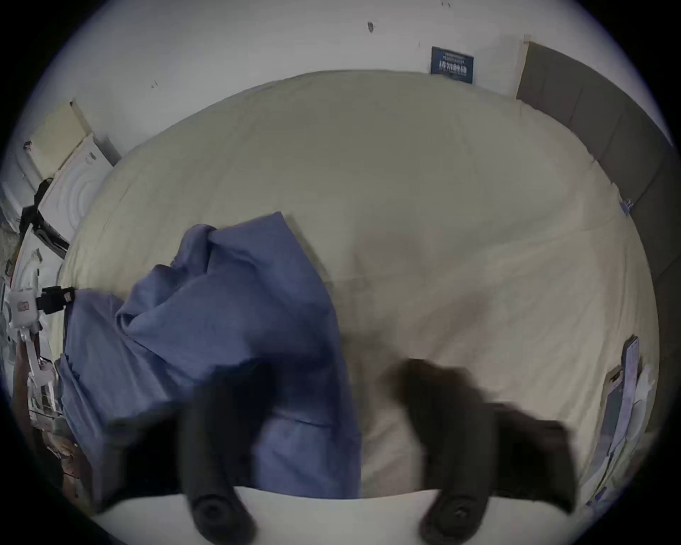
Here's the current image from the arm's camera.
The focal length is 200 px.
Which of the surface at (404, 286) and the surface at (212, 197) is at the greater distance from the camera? surface at (212, 197)
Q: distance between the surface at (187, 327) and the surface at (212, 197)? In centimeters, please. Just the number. 13.5
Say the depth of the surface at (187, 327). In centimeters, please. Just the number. 13.1
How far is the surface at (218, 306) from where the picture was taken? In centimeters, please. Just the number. 13.4
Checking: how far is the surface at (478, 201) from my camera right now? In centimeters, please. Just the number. 14.2
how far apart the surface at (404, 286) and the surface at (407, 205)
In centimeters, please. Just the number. 6.6
